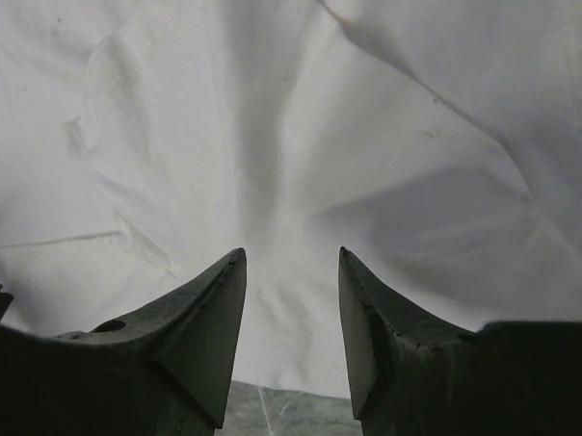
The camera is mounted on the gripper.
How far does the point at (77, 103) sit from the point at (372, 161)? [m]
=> 0.190 meters
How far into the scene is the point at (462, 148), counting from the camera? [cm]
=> 13.2 centimeters
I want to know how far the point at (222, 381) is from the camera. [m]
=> 0.111 meters
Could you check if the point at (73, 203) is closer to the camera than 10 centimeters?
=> no
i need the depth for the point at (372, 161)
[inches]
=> 5.9 inches
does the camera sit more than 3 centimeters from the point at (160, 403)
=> yes
